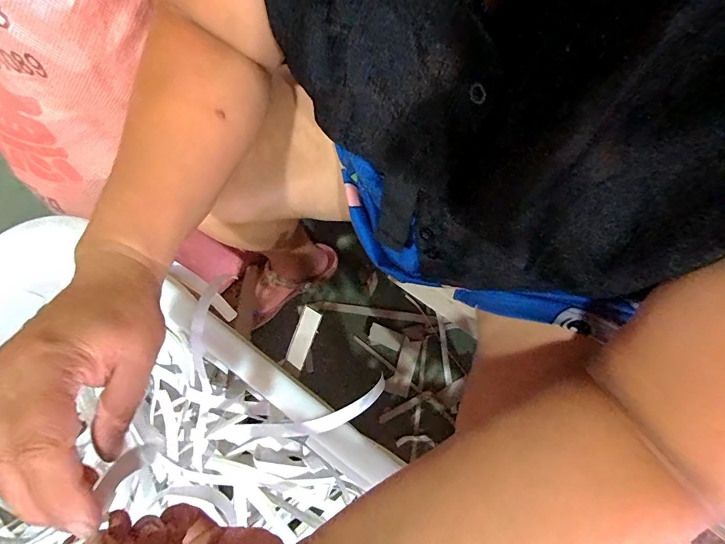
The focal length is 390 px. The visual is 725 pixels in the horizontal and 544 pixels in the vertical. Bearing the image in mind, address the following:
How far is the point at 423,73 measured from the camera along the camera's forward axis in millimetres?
232

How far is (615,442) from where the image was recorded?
0.185m

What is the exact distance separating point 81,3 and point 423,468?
1.576ft

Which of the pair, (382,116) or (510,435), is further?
(382,116)

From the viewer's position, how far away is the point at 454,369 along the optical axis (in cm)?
70.2

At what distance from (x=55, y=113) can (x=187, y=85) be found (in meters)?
0.267

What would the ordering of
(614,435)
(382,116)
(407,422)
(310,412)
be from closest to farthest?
(614,435) < (382,116) < (310,412) < (407,422)

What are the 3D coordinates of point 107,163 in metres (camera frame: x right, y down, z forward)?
(-0.318, -0.135, 0.480)

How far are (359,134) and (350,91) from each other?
0.029 m

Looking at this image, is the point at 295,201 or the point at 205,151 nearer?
the point at 205,151

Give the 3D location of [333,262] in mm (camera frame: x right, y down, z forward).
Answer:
(-56, -19, 749)

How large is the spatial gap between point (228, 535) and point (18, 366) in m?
0.146

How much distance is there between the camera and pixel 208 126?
276 millimetres

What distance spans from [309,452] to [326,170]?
288 millimetres

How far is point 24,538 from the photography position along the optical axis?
0.379m

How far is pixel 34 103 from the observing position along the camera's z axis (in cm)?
41.5

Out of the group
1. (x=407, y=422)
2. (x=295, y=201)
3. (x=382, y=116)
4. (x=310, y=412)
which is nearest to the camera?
(x=382, y=116)

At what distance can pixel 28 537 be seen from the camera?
380 mm

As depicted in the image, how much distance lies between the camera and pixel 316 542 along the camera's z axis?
20.4 cm

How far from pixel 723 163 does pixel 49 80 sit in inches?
21.03

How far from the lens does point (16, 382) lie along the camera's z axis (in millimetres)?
178

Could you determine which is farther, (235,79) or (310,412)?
(310,412)

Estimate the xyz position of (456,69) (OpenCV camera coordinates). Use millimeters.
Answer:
(54, -115, 219)
